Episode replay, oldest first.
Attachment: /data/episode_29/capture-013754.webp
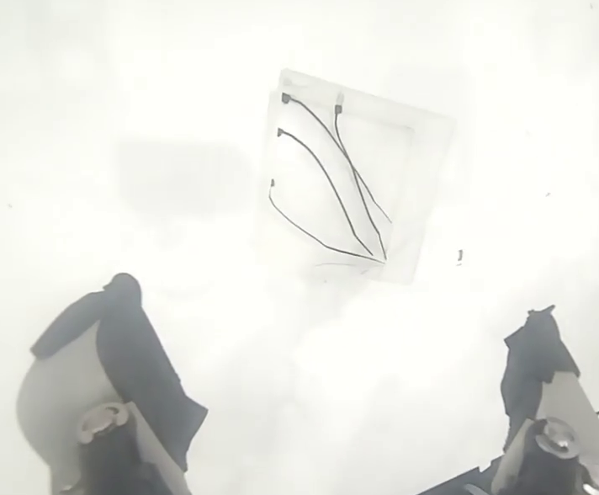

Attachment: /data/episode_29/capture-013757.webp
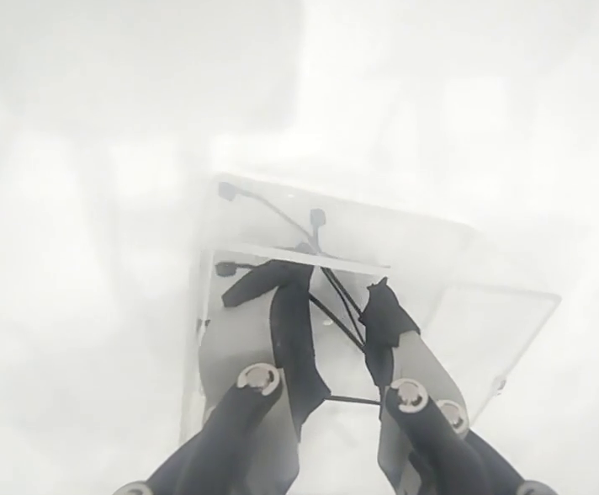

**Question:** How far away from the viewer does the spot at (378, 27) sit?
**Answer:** 10 centimetres

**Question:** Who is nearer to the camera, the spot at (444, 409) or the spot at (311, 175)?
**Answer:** the spot at (444, 409)

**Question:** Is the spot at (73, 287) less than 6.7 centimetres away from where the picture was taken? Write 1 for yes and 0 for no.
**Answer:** 0

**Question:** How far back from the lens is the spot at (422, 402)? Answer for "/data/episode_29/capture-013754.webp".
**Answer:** 29 centimetres

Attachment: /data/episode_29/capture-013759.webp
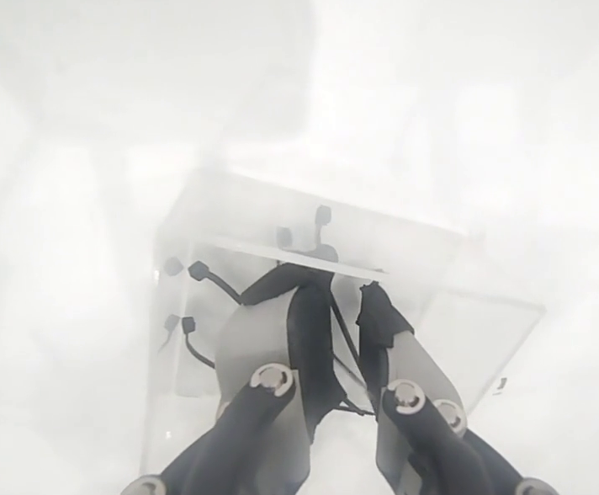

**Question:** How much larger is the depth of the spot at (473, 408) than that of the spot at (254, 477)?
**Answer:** 10 centimetres

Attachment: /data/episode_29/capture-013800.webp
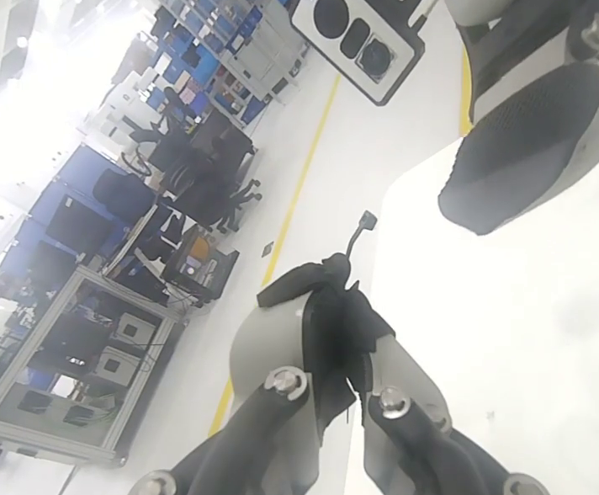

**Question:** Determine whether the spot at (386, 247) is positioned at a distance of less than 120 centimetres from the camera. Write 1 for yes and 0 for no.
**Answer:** 1

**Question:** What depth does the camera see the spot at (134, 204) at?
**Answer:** 384 centimetres

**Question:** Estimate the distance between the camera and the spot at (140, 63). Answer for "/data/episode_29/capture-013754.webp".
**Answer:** 22 centimetres

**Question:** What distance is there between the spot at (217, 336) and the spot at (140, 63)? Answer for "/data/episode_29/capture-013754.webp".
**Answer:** 16 centimetres

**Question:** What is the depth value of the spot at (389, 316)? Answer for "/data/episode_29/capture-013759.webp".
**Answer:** 10 centimetres

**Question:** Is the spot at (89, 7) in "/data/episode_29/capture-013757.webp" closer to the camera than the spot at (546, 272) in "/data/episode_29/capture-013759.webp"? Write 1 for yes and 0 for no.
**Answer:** 1

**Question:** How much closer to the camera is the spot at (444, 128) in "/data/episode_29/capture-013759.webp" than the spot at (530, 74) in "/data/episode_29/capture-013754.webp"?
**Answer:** 13 centimetres

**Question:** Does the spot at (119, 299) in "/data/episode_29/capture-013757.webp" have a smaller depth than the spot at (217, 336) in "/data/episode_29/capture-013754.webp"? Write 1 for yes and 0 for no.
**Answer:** 1

